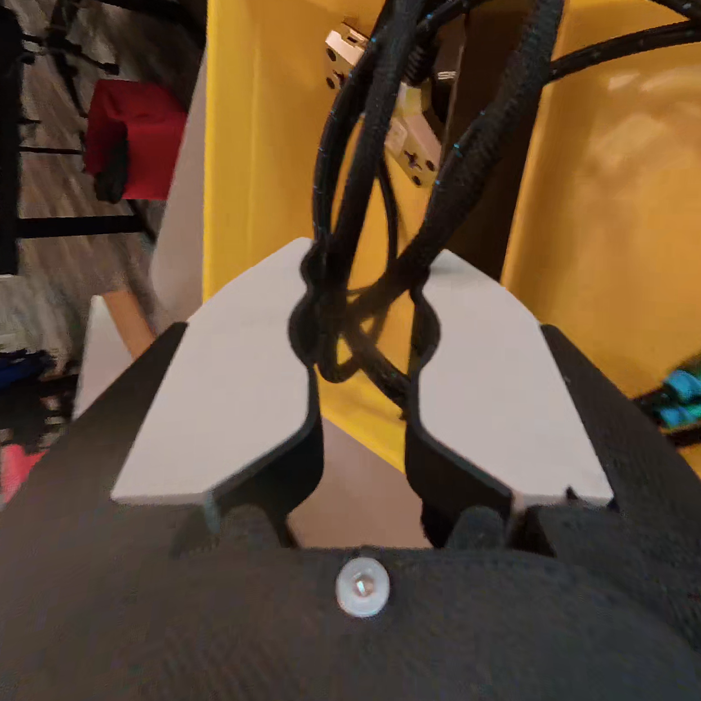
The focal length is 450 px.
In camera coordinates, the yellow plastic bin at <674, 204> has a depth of 18.1 cm.
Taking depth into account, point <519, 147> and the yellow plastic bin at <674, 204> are 7.0 cm apart.
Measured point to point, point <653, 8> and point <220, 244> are 23.8 cm apart.
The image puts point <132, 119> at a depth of 158.5 cm.
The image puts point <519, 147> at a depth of 20.0 cm.
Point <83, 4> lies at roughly 217.1 cm from the camera.
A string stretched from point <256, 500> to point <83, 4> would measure 313.5 cm.
